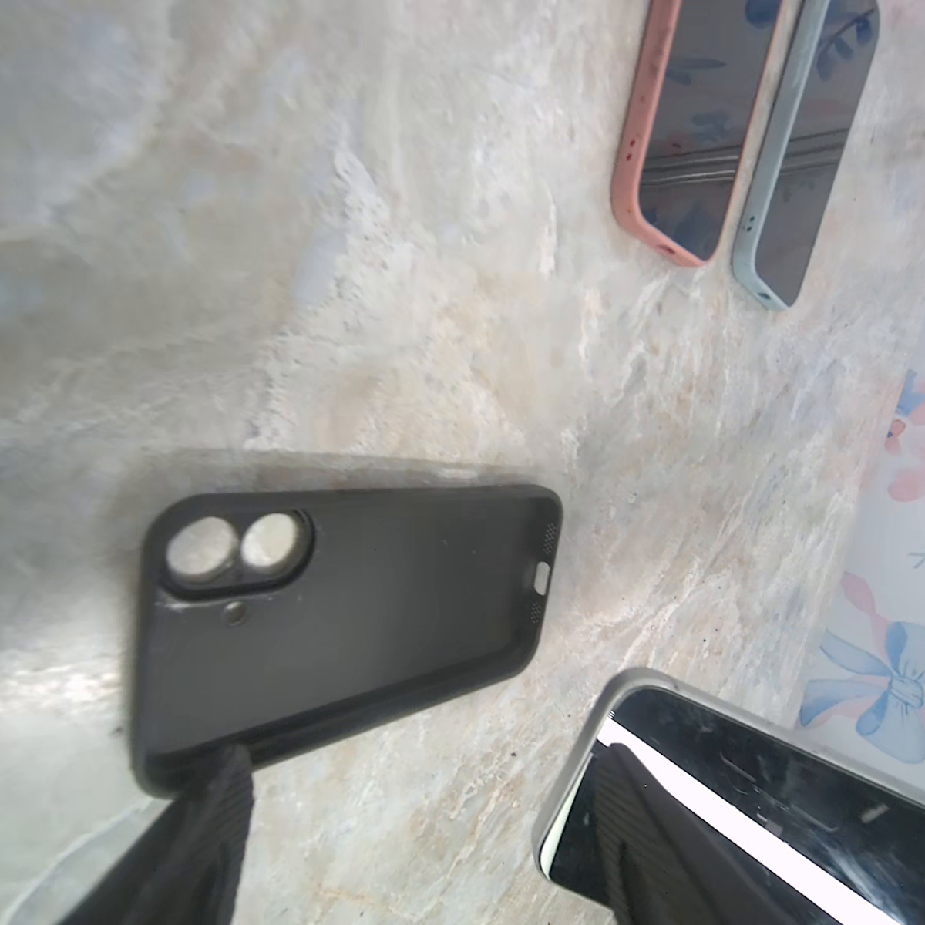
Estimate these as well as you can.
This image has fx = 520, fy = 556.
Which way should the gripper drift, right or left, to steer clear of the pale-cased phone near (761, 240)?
Left
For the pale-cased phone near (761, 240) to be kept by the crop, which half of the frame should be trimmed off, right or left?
Left
